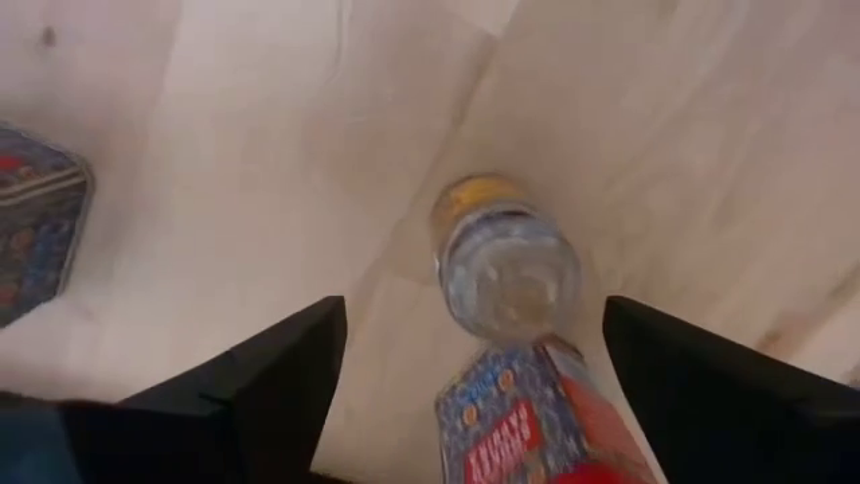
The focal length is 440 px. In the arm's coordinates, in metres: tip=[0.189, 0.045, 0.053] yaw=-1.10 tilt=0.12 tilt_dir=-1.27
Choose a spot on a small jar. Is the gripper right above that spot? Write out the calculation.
Small jar: pixel (508, 269)
Where the gripper would land: (465, 301)
Gap right in the image ≈ 0.011 m
Gap up in the image ≈ 0.009 m
Image right, in the arm's axes = (cos(yaw), sin(yaw)) = (cos(-1.10), sin(-1.10)) = (0.454, -0.891)
Image up, in the arm's axes = (-sin(yaw), cos(yaw)) = (0.891, 0.454)
Move = gap right × image right + gap up × image up = 0.011 × (0.454, -0.891) + 0.009 × (0.891, 0.454) = (0.013, -0.006) m
Target = tip + move = (0.189, 0.045) + (0.013, -0.006) = (0.202, 0.039) m
Distance to move = √(0.013² + (-0.006)²) = 0.014 m
Lined up (within 0.02 m)? 0.014 < 0.02, so yes
